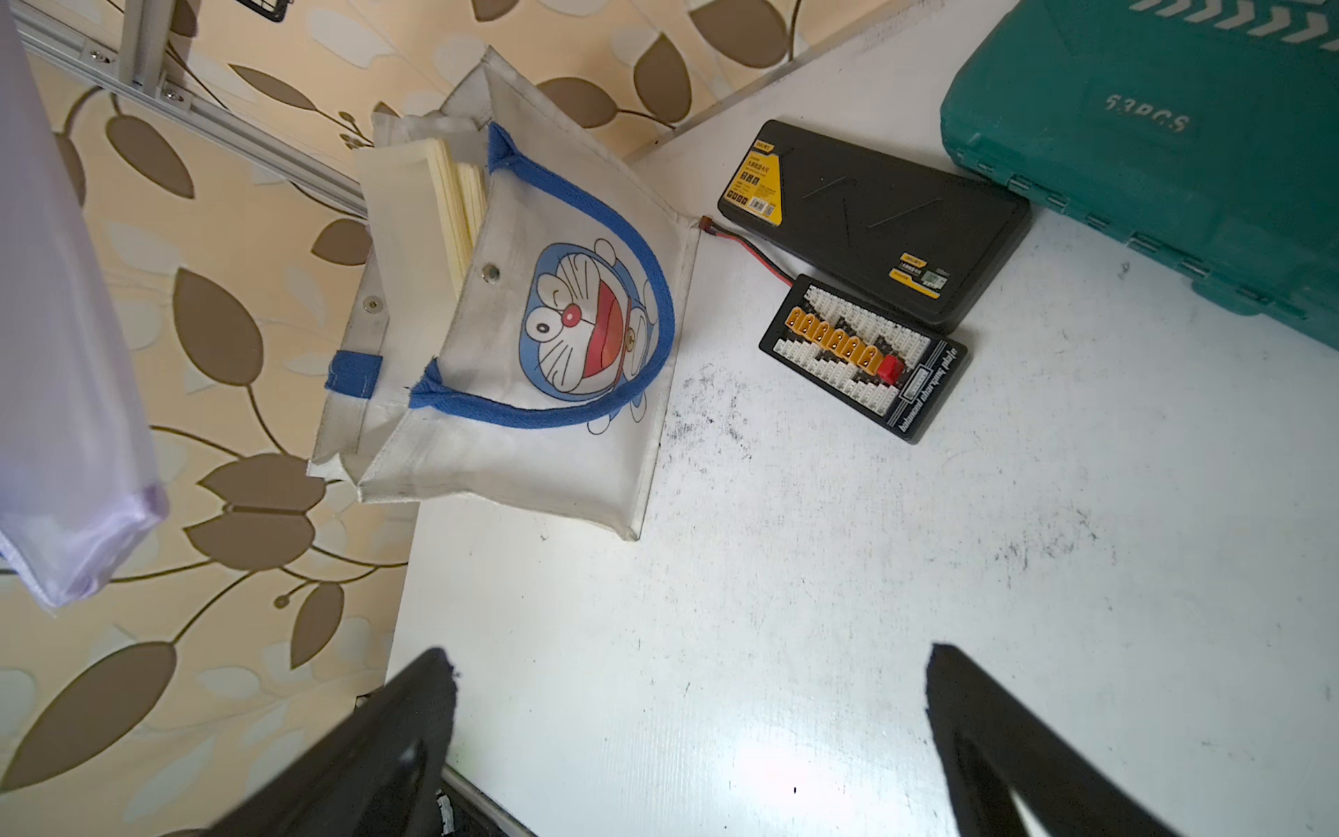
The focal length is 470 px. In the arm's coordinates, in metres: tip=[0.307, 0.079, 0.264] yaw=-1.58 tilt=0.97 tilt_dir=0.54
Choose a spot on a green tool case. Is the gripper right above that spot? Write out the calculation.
Green tool case: at (1155, 114)
Where the gripper would land: (936, 611)
Gap right in the image ~ 0.141 m
Gap up in the image ~ 0.222 m
Image right, in the arm's axes = (cos(yaw), sin(yaw)) = (cos(-1.58), sin(-1.58)) = (-0.009, -1.000)
Image up, in the arm's axes = (-sin(yaw), cos(yaw)) = (1.000, -0.009)
Move = gap right * image right + gap up * image up = 0.141 * (-0.009, -1.000) + 0.222 * (1.000, -0.009) = (0.221, -0.143) m
New position = tip + move = (0.307, 0.079) + (0.221, -0.143) = (0.528, -0.064) m
Distance to move = sqrt(0.221**2 + (-0.143)**2) = 0.263 m
Lined up (within 0.02 m)? 0.263 >= 0.02, so no
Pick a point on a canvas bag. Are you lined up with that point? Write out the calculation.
Canvas bag: at (523, 420)
Where the gripper would land: (936, 611)
Gap right in the image ~ -0.210 m
Gap up in the image ~ 0.112 m
Image right, in the arm's axes = (cos(yaw), sin(yaw)) = (cos(-1.58), sin(-1.58)) = (-0.009, -1.000)
Image up, in the arm's axes = (-sin(yaw), cos(yaw)) = (1.000, -0.009)
Move = gap right * image right + gap up * image up = -0.210 * (-0.009, -1.000) + 0.112 * (1.000, -0.009) = (0.114, 0.209) m
New position = tip + move = (0.307, 0.079) + (0.114, 0.209) = (0.421, 0.288) m
Distance to move = sqrt(0.114**2 + 0.209**2) = 0.238 m
Lined up (within 0.02 m)? 0.238 >= 0.02, so no
